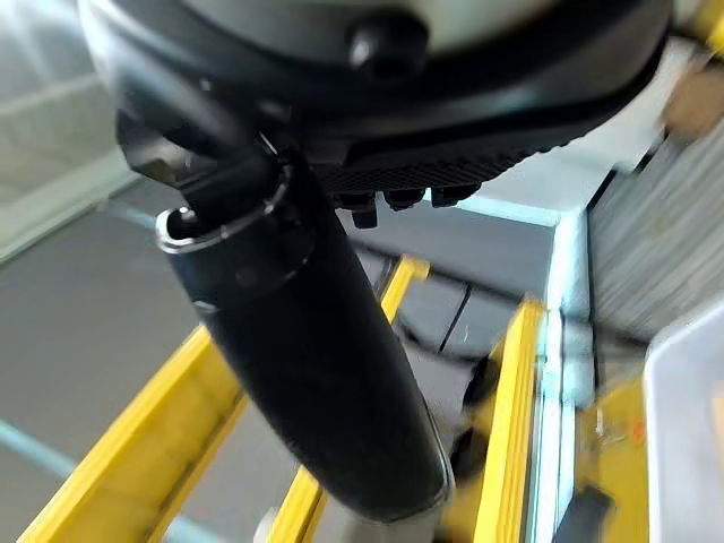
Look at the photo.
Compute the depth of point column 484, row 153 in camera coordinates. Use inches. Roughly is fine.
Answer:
Approximately 3 inches.
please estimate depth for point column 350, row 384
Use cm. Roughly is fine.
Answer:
Roughly 8 centimeters.
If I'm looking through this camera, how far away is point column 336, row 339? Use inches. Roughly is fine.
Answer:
3 inches from the camera.
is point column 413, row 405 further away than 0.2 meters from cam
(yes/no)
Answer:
No.
